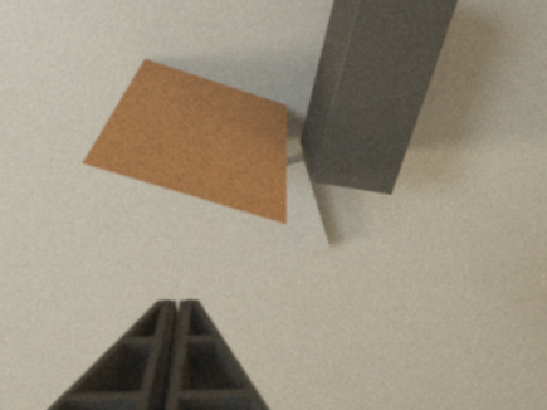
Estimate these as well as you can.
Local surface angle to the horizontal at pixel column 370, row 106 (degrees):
0
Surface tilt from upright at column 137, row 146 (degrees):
12
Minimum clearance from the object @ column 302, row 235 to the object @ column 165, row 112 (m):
0.014
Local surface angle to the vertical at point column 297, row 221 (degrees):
90
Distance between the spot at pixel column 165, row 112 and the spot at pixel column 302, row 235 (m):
0.134
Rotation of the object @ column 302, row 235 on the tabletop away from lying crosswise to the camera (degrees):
73
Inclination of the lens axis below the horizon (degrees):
64
